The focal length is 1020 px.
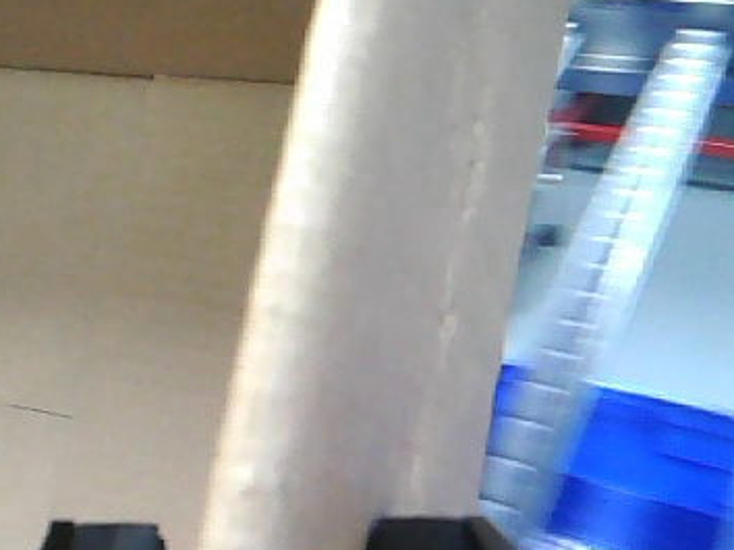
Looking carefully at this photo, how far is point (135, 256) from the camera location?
0.352 m

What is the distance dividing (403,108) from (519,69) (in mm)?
82

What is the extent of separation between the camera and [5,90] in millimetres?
378

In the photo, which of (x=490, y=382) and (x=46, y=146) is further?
(x=46, y=146)

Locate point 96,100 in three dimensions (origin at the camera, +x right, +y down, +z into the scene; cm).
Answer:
(-9.9, -6.4, 36.6)

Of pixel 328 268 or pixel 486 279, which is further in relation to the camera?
pixel 486 279

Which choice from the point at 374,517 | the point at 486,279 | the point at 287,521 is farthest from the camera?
the point at 486,279

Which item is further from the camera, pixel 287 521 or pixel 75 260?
pixel 75 260

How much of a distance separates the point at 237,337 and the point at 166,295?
1.15 inches

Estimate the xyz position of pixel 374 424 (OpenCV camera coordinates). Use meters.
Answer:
(0.001, 0.016, 0.107)

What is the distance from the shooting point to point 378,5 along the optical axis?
3.78 inches

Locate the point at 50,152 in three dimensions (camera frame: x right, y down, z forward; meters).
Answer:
(-0.116, -0.045, 0.364)

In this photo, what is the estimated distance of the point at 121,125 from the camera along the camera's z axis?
0.364 m

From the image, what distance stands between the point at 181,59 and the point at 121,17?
3.4 centimetres

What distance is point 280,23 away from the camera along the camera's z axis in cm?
30.4

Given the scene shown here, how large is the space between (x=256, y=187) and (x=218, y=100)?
3.5cm

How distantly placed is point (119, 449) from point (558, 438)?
1.287ft

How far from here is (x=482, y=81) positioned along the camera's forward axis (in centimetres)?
14.5

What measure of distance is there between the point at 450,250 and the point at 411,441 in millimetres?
27

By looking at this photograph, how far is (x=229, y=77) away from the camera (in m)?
0.353

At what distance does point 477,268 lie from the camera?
0.165 meters

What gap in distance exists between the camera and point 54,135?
0.367 meters

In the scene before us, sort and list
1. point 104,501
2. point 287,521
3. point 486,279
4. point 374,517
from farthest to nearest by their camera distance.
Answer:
point 104,501
point 486,279
point 374,517
point 287,521
